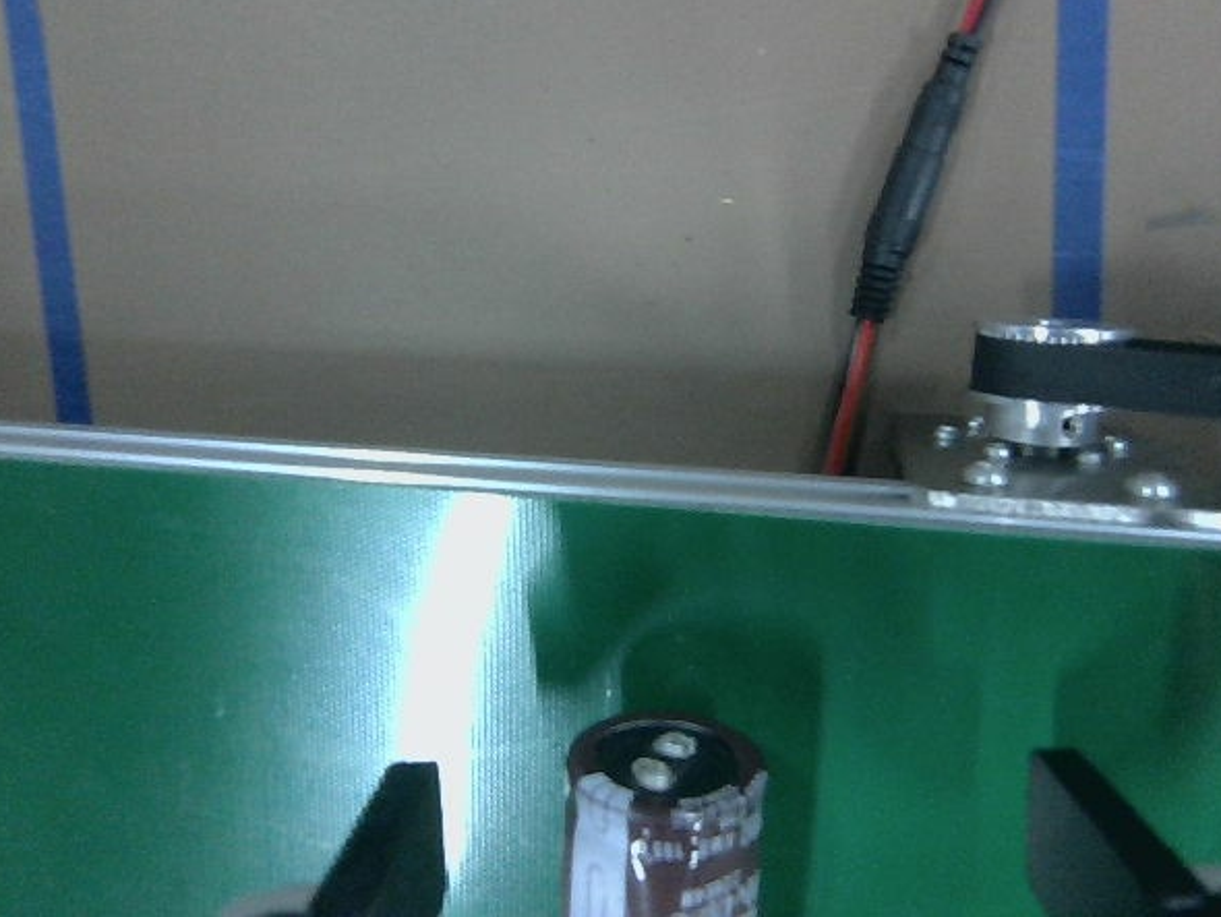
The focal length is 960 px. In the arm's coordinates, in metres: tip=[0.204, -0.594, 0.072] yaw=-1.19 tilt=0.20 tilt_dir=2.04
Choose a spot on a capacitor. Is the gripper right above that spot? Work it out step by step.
Capacitor: at (667, 791)
Going straight down, the gripper lands at: (729, 773)
Error right in the picture: about -0.008 m
Error up in the picture: about 0.003 m
Picture right, in the arm's axes = (cos(yaw), sin(yaw)) = (cos(-1.19), sin(-1.19)) = (0.372, -0.928)
Picture up, in the arm's axes = (-sin(yaw), cos(yaw)) = (0.928, 0.372)
Move = error right * picture right + error up * picture up = -0.008 * (0.372, -0.928) + 0.003 * (0.928, 0.372) = (0.000, 0.009) m
New position = tip + move = (0.204, -0.594) + (0.000, 0.009) = (0.204, -0.585) m
Distance to move = sqrt(0.000^2 + 0.009^2) = 0.009 m
Lined up (within 0.02 m)? 0.009 < 0.02, so yes
